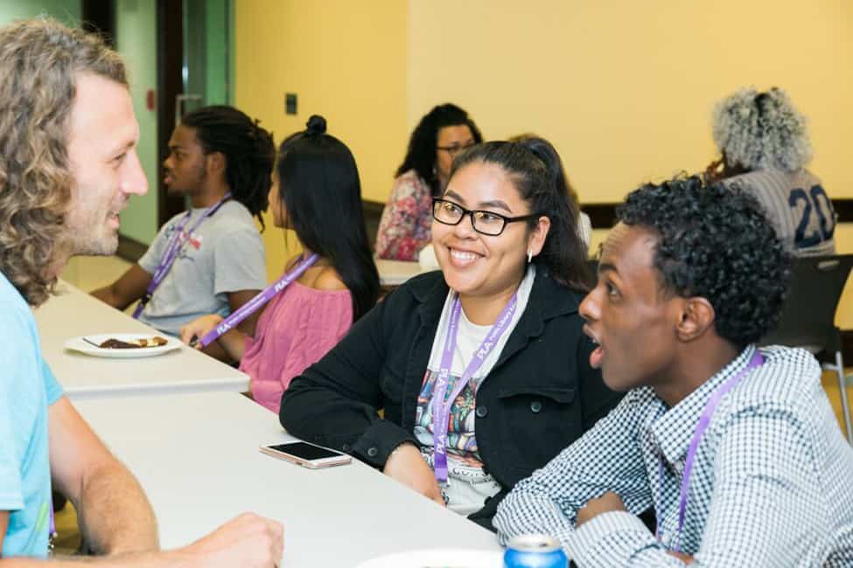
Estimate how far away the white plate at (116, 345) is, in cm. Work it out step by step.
Opposite edges: (64, 345), (183, 345)
Real span parallel to the image plane ~ 30.9 cm
Apparent span = 183 - 64 = 119 px
Focal length ~ 1130 px
Depth = focal length * real span / apparent span = 1130 * 30.9 / 119 = 293.4 cm
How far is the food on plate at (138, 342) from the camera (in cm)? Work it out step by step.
Opposite edges: (99, 344), (167, 341)
Real span parallel to the image plane ~ 18.2 cm
Apparent span = sqrt((167 - 99)**2 + (344 - 341)**2) = 68 px
Depth = focal length * real span / apparent span = 1130 * 18.2 / 68 = 302.4 cm
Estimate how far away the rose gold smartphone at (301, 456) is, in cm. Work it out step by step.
Opposite edges: (261, 448), (351, 460)
Real span parallel to the image plane ~ 16.4 cm
Apparent span = sqrt((351 - 261)**2 + (460 - 448)**2) = 91 px
Depth = focal length * real span / apparent span = 1130 * 16.4 / 91 = 203.6 cm
